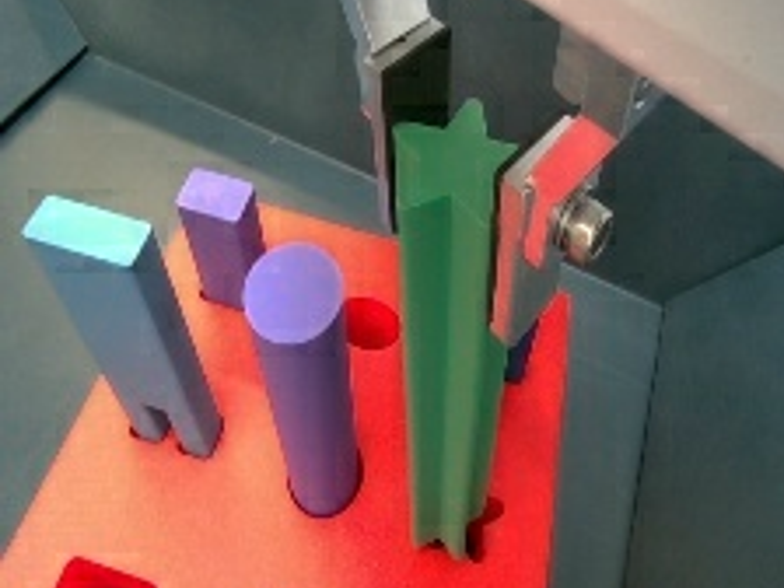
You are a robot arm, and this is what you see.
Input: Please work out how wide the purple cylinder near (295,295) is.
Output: approx. 28 millimetres
